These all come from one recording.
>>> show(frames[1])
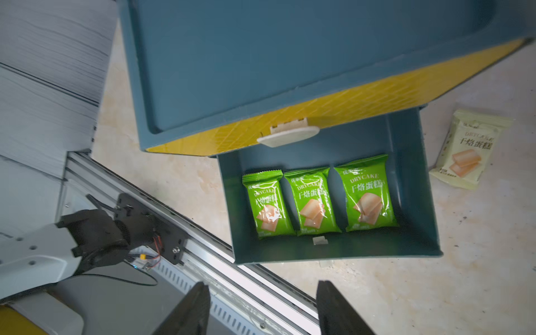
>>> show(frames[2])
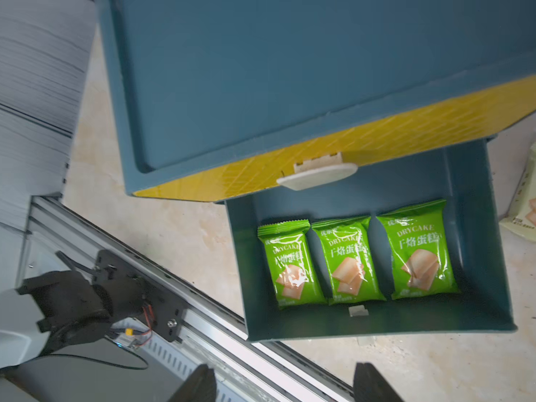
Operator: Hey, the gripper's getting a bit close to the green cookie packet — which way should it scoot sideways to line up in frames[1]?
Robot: right
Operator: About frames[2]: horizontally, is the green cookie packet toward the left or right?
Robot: right
